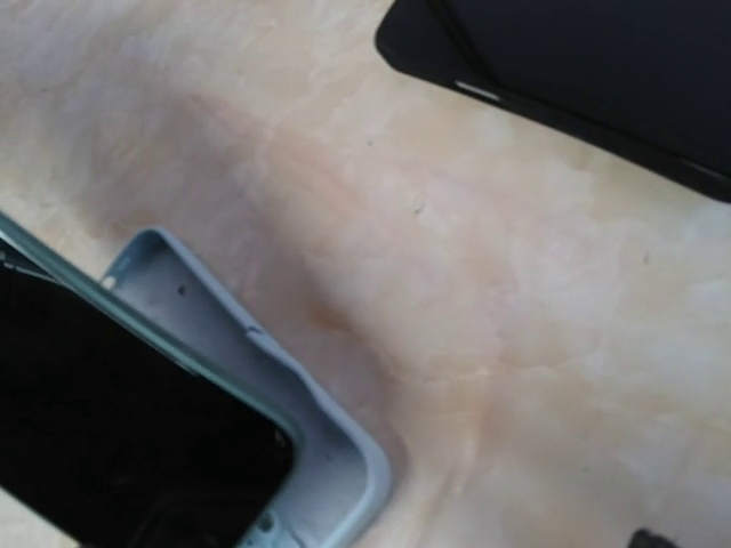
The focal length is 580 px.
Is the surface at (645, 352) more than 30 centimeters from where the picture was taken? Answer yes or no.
no
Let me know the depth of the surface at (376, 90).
22.0 centimeters
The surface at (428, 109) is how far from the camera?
20.5 centimeters
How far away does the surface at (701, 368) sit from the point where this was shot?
13.8 centimeters
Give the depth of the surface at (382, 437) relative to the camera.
17.0 centimeters
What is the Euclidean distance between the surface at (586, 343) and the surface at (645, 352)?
1.6 centimeters
